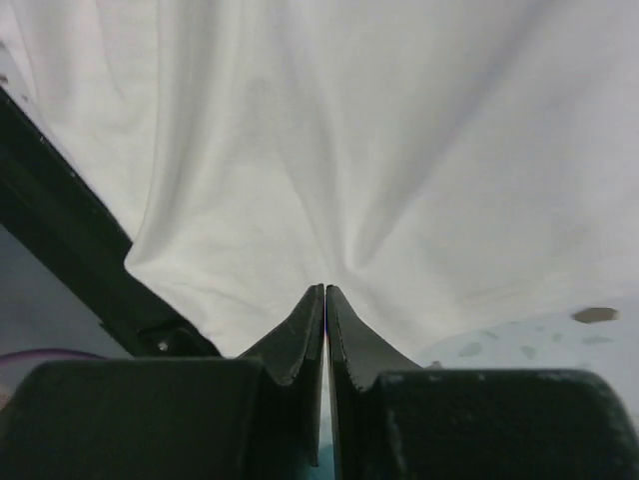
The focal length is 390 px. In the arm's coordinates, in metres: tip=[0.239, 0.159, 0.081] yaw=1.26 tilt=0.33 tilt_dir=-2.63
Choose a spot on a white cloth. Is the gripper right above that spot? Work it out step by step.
White cloth: at (426, 155)
Where the gripper would land: (359, 195)
Gap right in the picture ≈ 0.031 m
Gap up in the picture ≈ 0.027 m
Picture right, in the arm's axes = (cos(yaw), sin(yaw)) = (cos(1.26), sin(1.26)) = (0.306, 0.952)
Picture up, in the arm's axes = (-sin(yaw), cos(yaw)) = (-0.952, 0.306)
Move = gap right × picture right + gap up × picture up = 0.031 × (0.306, 0.952) + 0.027 × (-0.952, 0.306) = (-0.016, 0.038) m
New position = tip + move = (0.239, 0.159) + (-0.016, 0.038) = (0.223, 0.197) m
Distance to move = √((-0.016)² + 0.038²) = 0.041 m
Lined up (within 0.02 m)? 0.041 ≥ 0.02, so no
